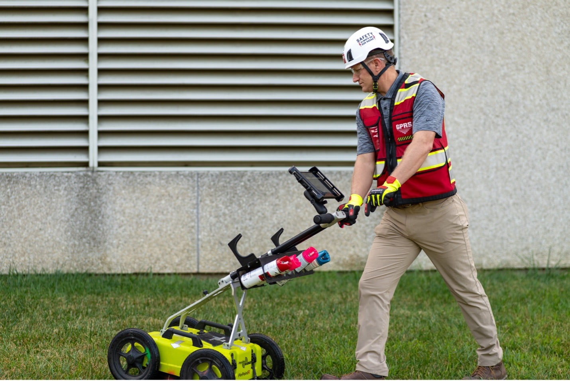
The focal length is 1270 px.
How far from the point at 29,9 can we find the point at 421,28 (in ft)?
14.0

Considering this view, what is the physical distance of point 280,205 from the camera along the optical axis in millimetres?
13805

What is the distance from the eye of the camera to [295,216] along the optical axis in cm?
1385

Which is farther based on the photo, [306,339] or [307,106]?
[307,106]

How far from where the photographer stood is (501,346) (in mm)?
9172

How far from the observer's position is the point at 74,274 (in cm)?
1295

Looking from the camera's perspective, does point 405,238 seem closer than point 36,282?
Yes

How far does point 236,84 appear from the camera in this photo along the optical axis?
13859 mm

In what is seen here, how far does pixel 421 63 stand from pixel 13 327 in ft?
20.5

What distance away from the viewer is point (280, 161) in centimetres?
1405

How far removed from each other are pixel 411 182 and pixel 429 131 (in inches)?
17.8

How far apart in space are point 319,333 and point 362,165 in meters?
2.23

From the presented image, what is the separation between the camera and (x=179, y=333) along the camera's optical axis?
23.7 ft

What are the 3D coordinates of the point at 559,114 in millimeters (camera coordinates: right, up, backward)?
(3097, 854, -14344)

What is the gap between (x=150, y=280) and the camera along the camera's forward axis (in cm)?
1282

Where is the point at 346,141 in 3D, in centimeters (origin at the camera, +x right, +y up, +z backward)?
(69, 54, -1416)

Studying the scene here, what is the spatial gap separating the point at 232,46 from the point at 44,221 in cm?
279

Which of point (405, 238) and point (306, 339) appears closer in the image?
point (405, 238)

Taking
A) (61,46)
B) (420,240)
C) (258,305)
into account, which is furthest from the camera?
(61,46)

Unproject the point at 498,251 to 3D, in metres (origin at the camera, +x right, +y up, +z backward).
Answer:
(2.39, -0.68, -14.23)

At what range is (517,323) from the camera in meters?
10.3

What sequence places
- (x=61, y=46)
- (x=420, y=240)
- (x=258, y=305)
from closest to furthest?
(x=420, y=240) → (x=258, y=305) → (x=61, y=46)

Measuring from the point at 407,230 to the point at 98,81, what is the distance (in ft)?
22.1
